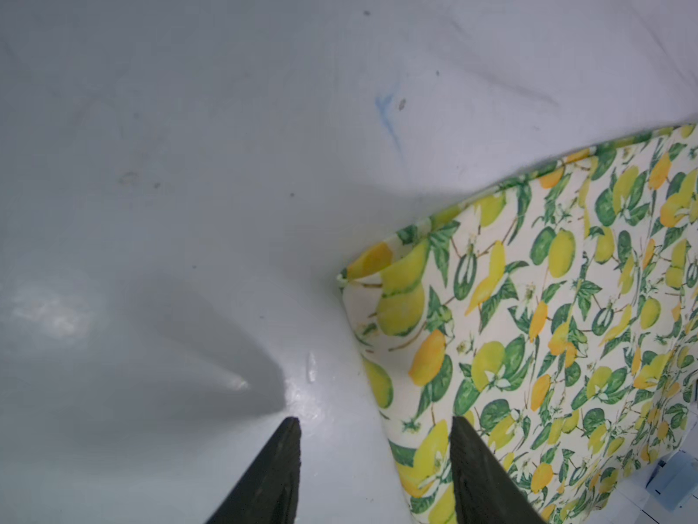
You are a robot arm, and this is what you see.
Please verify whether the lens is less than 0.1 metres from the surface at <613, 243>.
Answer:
No
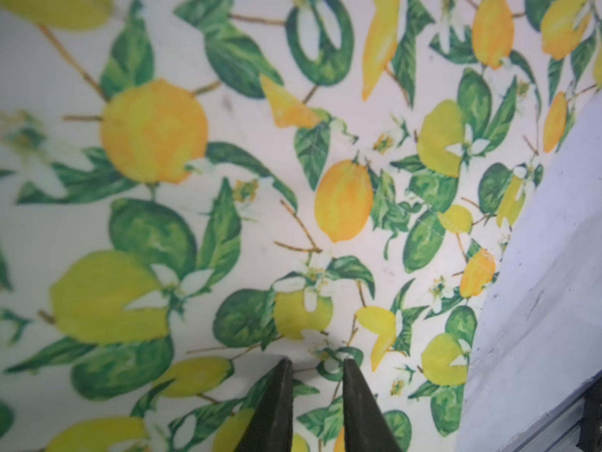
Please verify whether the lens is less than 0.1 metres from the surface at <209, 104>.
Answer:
Yes
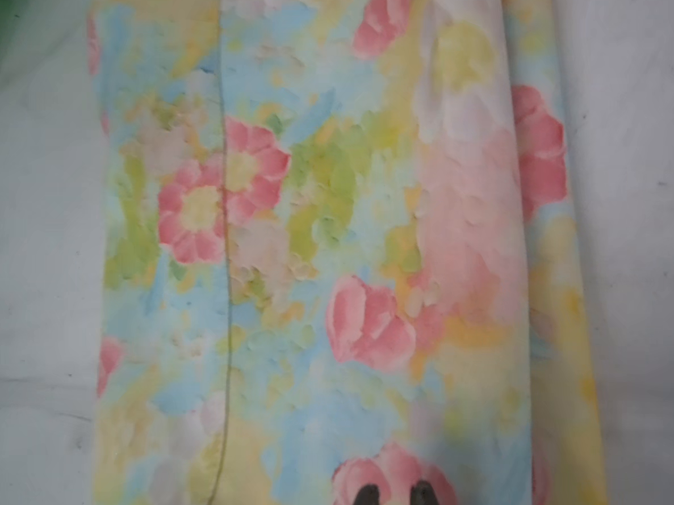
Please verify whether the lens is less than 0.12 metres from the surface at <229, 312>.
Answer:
No
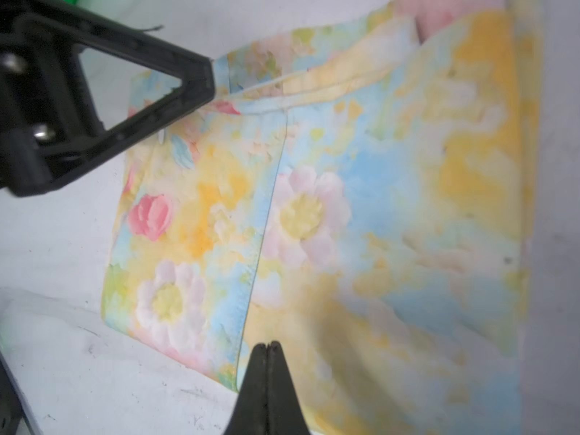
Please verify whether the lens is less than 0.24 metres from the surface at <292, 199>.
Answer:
Yes
